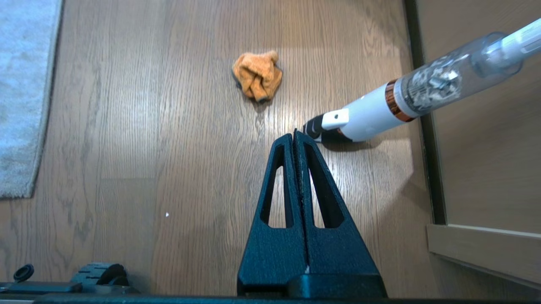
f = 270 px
Quick check: how far is pixel [282, 109] from pixel [149, 285]? Answer in centimeters.
Answer: 49.1
Pixel [526, 251] — depth? Answer in centimeters.
Answer: 37.5
Give me the range from the camera to pixel [397, 265]. Answer in centimeters.
Answer: 58.2
Say which is nearer to the lens: pixel [490, 48] or pixel [282, 109].
Answer: pixel [490, 48]
